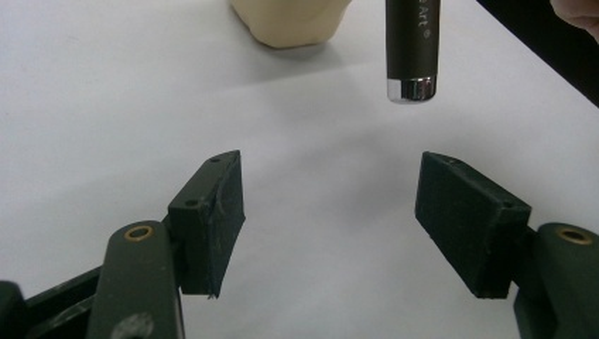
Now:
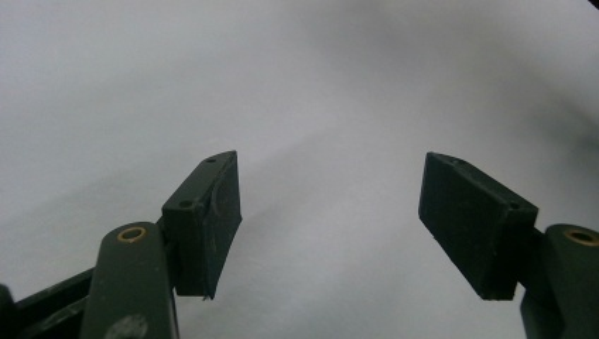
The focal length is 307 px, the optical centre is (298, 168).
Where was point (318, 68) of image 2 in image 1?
[292, 175]
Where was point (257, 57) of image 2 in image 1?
hidden
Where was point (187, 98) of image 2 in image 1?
[142, 214]
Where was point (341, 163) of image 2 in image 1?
[303, 290]
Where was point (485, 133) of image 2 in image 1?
hidden
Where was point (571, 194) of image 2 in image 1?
hidden
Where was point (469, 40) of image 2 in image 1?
[459, 138]
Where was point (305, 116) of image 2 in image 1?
[270, 233]
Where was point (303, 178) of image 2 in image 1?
[257, 312]
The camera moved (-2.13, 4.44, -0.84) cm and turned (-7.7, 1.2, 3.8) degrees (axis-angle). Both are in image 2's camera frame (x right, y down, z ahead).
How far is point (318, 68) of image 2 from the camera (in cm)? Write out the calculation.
In image 1: (292, 175)
Lens distortion: small
With the camera's turn undone = (292, 175) rotated by (7.7, -1.2, -3.8) degrees = (285, 134)
Parallax in y = 134 − 68 = 66 px
Pixels from centre = 134 − 168 = -34 px
Depth = (focal length × move down − pixels from centre × move ahead) ÷ parallax = (307 × 4.44 − (-34) × (-0.84)) ÷ 66 = (1363.08 − 28.56) ÷ 66 = 1334.52 ÷ 66 = 20.2 cm
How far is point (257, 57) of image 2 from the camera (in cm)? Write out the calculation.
In image 1: hidden, so can't triangulate
Estimated depth ≈ 18.7 cm
